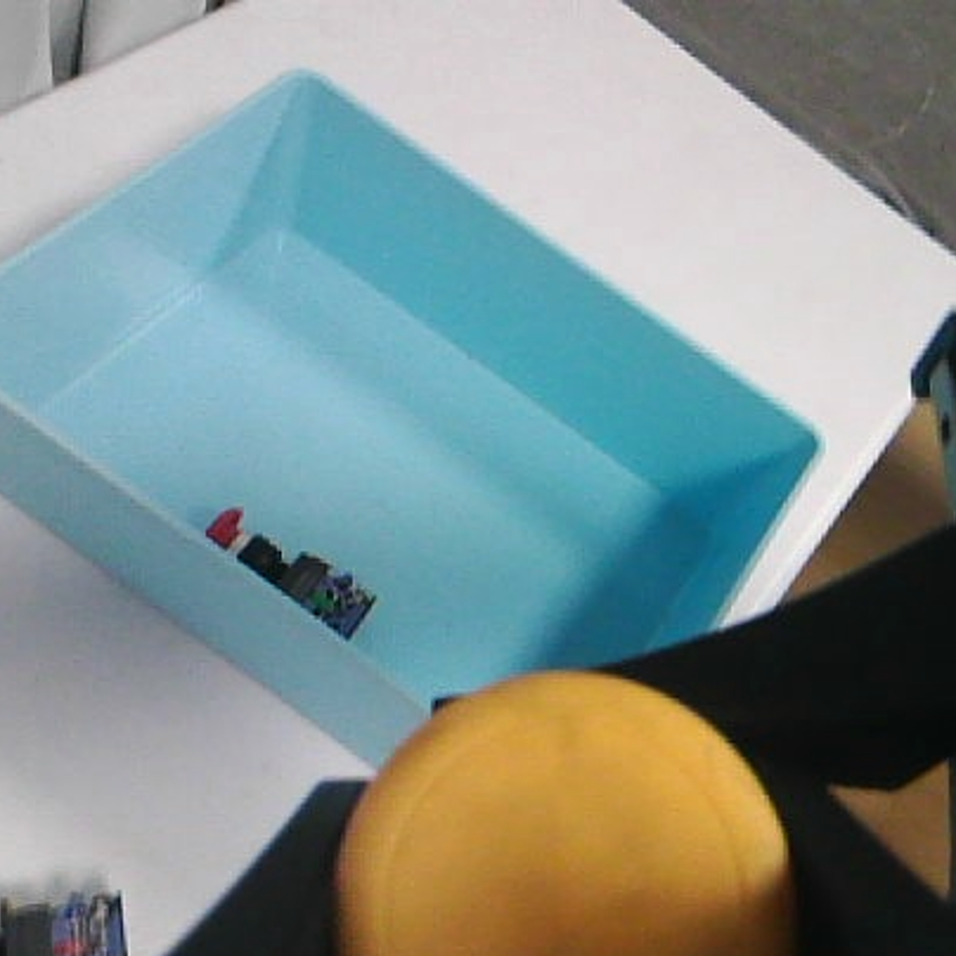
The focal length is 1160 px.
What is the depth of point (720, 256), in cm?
76.6
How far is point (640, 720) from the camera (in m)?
0.098
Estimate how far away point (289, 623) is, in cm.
44.0
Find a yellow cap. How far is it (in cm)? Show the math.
Pixel: (566, 898)
Opposite edges: (339, 903), (791, 903)
Apparent size = 791 - 339 = 452 px
True size ≈ 3.6 cm
Depth = focal length · true size / apparent size = 1160 · 3.6 / 452 = 9.2 cm
